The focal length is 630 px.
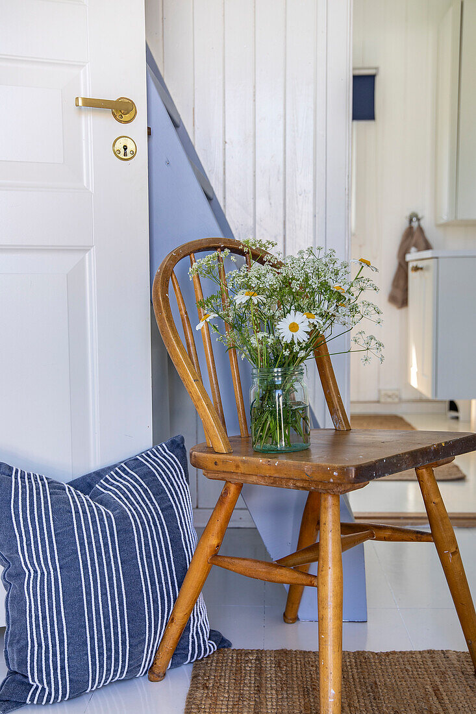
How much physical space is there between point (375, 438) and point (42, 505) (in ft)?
2.10

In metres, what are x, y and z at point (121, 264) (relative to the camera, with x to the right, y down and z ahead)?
(-0.25, -0.20, 1.37)

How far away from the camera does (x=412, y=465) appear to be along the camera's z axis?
42.0 inches

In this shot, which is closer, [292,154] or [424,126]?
[292,154]

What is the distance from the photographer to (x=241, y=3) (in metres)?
1.82

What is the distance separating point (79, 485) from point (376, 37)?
3.77m

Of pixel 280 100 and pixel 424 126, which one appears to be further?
pixel 424 126

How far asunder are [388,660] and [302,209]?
4.00 feet

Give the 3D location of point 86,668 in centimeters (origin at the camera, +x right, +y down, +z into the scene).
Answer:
(-27, 57, 114)

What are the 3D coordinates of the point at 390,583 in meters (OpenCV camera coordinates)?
(0.41, 0.61, 1.70)

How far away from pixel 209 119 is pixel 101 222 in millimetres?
707

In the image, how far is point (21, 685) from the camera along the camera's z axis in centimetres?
114

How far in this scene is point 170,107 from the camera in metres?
1.59

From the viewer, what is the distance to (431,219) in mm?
4148

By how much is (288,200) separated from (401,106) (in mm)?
2664

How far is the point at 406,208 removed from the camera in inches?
163

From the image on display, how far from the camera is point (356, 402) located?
4238 mm

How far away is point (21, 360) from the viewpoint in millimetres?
1332

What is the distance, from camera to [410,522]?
7.13 feet

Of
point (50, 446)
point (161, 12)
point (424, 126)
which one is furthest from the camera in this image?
point (424, 126)

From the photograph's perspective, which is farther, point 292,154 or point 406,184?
point 406,184

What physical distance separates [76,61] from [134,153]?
0.22 m

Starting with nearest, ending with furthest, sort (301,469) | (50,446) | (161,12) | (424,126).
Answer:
(301,469) → (50,446) → (161,12) → (424,126)
